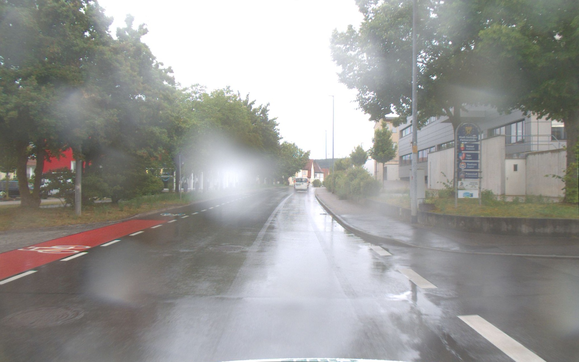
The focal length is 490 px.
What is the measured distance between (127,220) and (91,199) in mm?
2911

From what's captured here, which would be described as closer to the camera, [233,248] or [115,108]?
[233,248]

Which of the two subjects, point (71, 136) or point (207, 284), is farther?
point (71, 136)

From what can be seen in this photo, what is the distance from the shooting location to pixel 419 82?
17.8 meters

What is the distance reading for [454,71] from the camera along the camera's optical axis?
650 inches

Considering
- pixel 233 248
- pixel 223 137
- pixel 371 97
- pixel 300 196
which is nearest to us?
pixel 233 248

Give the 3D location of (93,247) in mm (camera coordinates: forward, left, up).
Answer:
(10648, 4396, -1439)

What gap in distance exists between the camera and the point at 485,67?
18.3 m

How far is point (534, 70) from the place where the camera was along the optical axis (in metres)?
14.5

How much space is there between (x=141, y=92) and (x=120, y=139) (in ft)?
8.23

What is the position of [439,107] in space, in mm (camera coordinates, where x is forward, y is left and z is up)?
(18382, -5471, 2522)

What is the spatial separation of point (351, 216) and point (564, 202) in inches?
303

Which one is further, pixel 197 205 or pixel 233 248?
pixel 197 205

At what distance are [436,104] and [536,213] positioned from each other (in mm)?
6852

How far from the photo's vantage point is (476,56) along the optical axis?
1395cm

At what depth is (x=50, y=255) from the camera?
9.36 meters

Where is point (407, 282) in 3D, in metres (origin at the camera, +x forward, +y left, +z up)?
(7.49, -1.74, -1.53)

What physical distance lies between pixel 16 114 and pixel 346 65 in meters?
10.6

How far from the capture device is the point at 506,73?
14.0m

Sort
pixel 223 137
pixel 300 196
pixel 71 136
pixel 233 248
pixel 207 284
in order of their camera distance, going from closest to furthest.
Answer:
1. pixel 207 284
2. pixel 233 248
3. pixel 71 136
4. pixel 223 137
5. pixel 300 196

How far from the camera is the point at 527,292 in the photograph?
6713 mm

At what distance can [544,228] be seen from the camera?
11.0 m

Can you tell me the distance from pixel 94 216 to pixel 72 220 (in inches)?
40.1
